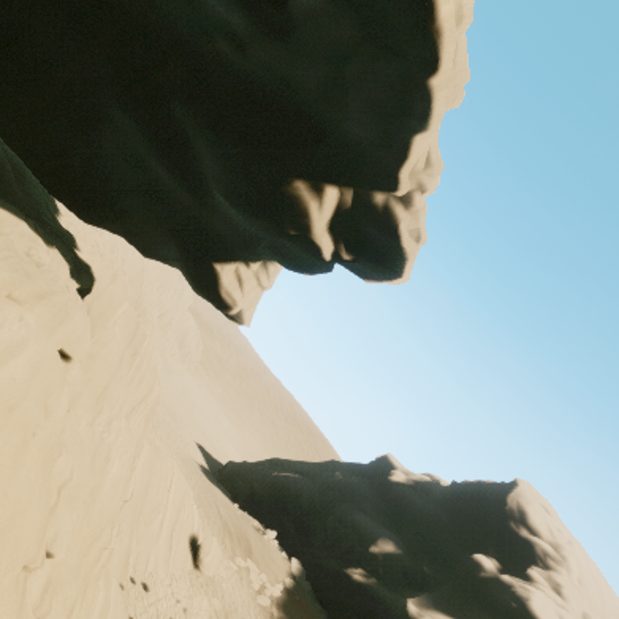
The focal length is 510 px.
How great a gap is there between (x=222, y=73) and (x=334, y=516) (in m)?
38.4

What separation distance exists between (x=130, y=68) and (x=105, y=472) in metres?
11.3

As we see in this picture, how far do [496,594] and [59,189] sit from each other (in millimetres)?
36554

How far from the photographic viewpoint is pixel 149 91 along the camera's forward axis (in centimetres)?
939

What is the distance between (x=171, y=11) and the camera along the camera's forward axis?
8581 millimetres

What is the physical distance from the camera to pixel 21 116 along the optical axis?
1025cm

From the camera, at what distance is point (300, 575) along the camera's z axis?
108 feet

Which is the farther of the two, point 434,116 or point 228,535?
point 228,535

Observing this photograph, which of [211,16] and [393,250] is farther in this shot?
[393,250]

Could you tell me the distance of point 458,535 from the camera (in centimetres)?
4207

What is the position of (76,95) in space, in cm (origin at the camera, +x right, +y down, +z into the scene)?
(-491, -450, 1001)

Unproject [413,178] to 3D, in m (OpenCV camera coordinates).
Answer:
(2.03, -2.67, 10.59)

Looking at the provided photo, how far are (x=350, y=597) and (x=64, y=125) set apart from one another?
33.3 meters

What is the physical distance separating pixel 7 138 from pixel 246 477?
40605mm

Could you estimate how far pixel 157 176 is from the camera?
11.4 meters

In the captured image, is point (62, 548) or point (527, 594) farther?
point (527, 594)

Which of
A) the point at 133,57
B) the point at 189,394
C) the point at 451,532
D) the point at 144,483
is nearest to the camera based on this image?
the point at 133,57

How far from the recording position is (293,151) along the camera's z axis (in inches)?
385

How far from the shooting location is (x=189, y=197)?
38.6 feet

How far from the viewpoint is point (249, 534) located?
1303 inches

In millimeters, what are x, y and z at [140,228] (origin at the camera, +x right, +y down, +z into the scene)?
(-4765, -2256, 13557)

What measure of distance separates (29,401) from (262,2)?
6.93 metres

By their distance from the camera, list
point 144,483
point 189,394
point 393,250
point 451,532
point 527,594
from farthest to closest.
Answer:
point 189,394 → point 451,532 → point 527,594 → point 144,483 → point 393,250
